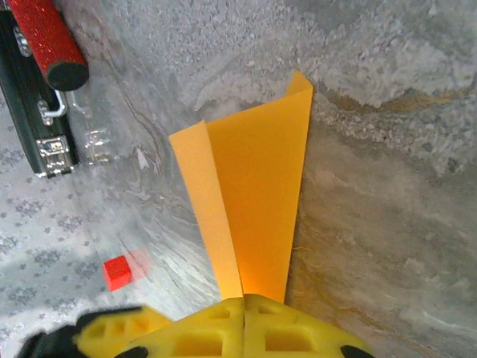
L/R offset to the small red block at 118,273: Left 17.0 centimeters.
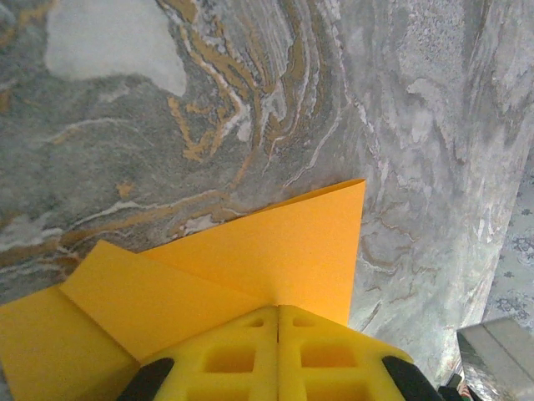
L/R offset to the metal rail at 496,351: Right 8.6 centimeters.
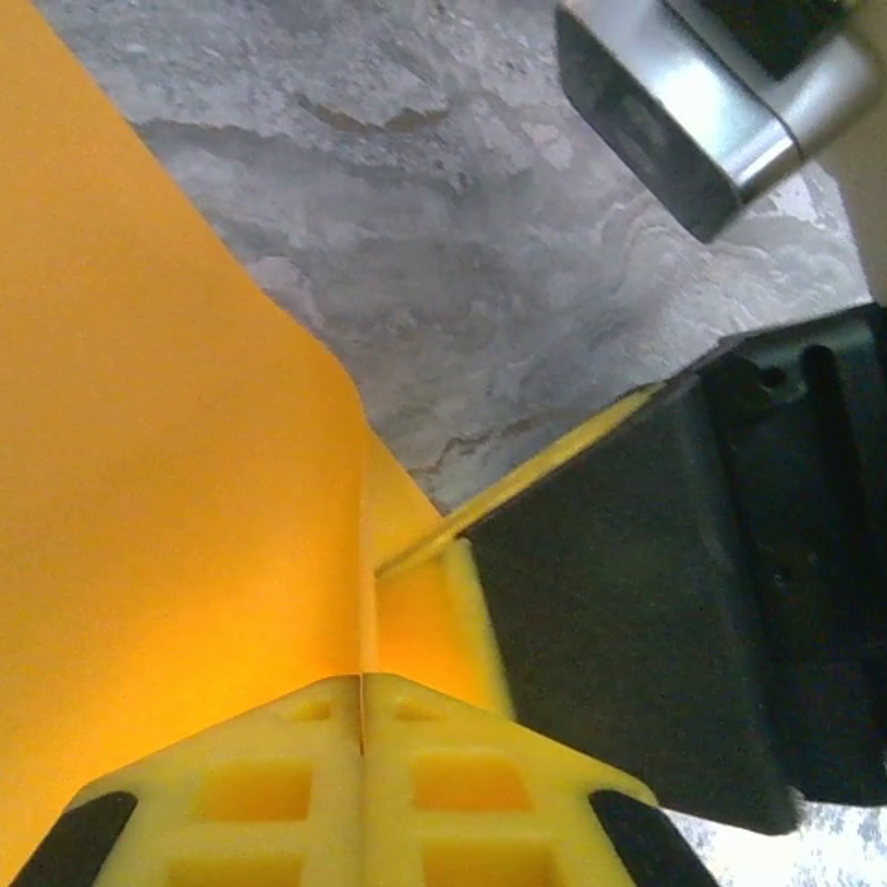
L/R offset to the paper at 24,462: Left 5.1 centimeters.
